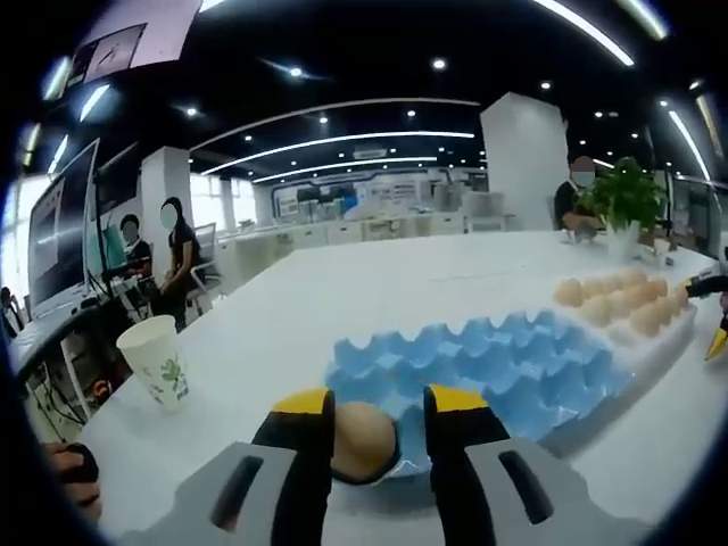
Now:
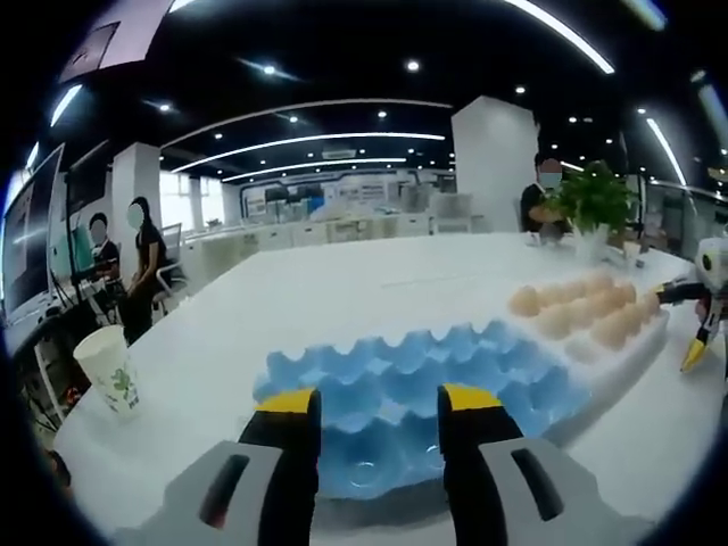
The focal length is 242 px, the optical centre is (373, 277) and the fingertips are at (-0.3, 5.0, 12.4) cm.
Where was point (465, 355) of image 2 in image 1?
[523, 340]
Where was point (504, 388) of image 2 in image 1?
[561, 368]
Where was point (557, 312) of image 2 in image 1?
[599, 302]
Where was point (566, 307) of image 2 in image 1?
[606, 298]
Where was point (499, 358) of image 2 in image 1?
[553, 343]
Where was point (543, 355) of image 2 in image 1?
[589, 341]
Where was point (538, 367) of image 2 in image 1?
[586, 351]
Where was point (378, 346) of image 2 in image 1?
[442, 332]
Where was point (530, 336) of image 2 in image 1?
[578, 323]
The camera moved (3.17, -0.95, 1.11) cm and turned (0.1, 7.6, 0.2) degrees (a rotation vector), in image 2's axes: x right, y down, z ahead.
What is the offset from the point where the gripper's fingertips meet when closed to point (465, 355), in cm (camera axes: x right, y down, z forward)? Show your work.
Same point in image 1: (523, 340)
Lens distortion: too large to triangulate
Depth ≈ 18.7 cm
Right of the camera ≈ 7.8 cm
Down from the camera ≈ 6.6 cm
Offset = (right, down, depth) − fingertips = (7.8, 6.6, 18.7) − (-0.3, 5.0, 12.4) = (8.1, 1.6, 6.3) cm
Would the fingertips close on that exact spot? no
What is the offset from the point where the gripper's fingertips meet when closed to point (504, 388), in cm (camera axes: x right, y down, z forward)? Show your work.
Same point in image 1: (561, 368)
Lens distortion: too large to triangulate
Depth ≈ 13.6 cm
Right of the camera ≈ 9.0 cm
Down from the camera ≈ 7.6 cm
Offset = (right, down, depth) − fingertips = (9.0, 7.6, 13.6) − (-0.3, 5.0, 12.4) = (9.3, 2.6, 1.2) cm
Would the fingertips close on that exact spot? no
